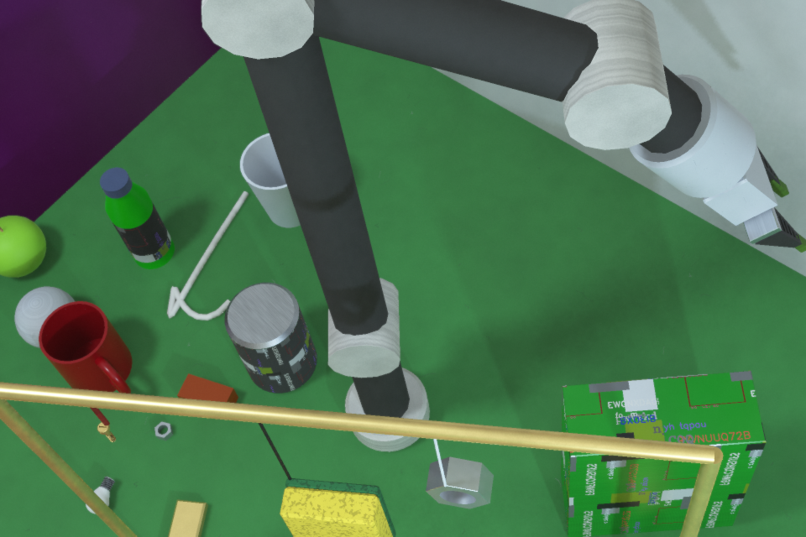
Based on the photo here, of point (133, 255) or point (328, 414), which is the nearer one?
point (328, 414)

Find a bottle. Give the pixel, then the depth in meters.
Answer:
(136, 220), 1.237 meters

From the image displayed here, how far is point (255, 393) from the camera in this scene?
1224 millimetres

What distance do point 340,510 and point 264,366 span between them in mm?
380

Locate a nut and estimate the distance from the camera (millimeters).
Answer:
(161, 427), 1212 millimeters

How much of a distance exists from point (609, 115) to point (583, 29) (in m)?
0.052

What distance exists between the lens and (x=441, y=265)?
1.279m

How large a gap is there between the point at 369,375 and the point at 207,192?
1.386 ft

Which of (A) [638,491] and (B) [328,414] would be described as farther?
(A) [638,491]

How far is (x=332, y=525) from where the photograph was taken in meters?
0.807

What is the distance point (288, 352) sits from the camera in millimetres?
1154

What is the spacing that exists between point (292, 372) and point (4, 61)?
554 mm

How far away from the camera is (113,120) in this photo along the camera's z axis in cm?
161.7

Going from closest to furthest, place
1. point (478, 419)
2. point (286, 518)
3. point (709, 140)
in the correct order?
point (709, 140), point (286, 518), point (478, 419)

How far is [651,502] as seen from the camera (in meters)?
1.033

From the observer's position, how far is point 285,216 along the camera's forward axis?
4.267 feet

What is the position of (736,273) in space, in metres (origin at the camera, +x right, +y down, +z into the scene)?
(0.350, 0.005, 1.234)

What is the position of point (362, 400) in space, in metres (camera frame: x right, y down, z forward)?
(-0.039, 0.127, 1.127)

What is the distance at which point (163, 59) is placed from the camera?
1633 millimetres
